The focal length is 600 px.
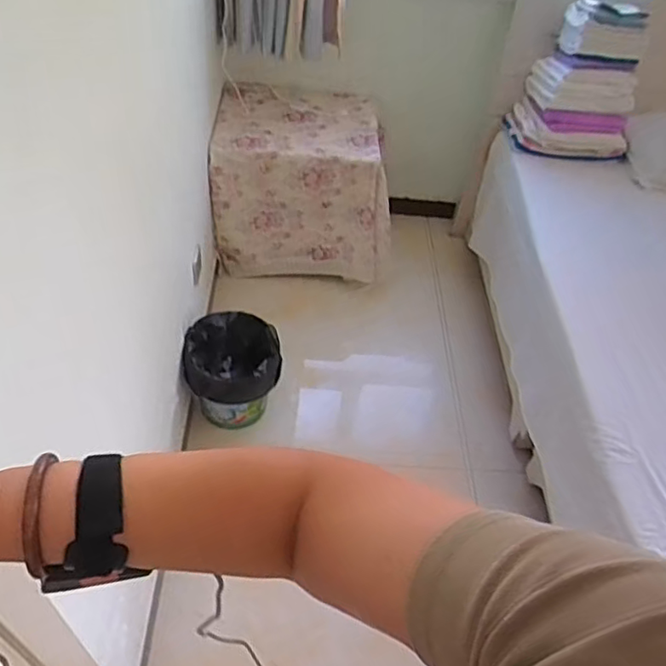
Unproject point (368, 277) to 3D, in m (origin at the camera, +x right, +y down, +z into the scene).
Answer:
(0.124, -0.196, 2.094)

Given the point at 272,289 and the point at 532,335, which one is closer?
the point at 532,335

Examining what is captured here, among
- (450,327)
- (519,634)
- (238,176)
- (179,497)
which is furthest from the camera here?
(450,327)

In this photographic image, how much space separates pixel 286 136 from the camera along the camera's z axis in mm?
1807

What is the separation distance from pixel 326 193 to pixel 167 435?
0.906 meters

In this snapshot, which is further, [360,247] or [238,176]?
[360,247]

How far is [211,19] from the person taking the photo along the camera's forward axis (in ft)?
5.347

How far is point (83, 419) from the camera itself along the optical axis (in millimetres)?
1188

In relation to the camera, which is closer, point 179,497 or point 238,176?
point 179,497

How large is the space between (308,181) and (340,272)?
0.387 m

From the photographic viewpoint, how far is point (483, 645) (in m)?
0.236

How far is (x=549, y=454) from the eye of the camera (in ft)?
4.728

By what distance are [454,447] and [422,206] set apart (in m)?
1.055

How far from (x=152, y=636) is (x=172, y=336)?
675 millimetres

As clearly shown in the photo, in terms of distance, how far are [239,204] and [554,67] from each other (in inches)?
39.78

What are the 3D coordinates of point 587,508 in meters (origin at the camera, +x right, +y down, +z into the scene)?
(0.547, 0.377, 1.284)

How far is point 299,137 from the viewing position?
5.914 ft

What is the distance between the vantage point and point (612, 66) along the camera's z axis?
1.499m

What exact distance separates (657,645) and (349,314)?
203.8cm

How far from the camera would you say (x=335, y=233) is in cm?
201.3

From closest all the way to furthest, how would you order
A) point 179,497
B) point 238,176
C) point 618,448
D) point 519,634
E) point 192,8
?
point 519,634 → point 179,497 → point 618,448 → point 192,8 → point 238,176

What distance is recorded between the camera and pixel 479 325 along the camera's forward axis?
2.012m

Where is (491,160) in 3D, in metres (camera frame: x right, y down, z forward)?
(0.533, -0.578, 2.002)
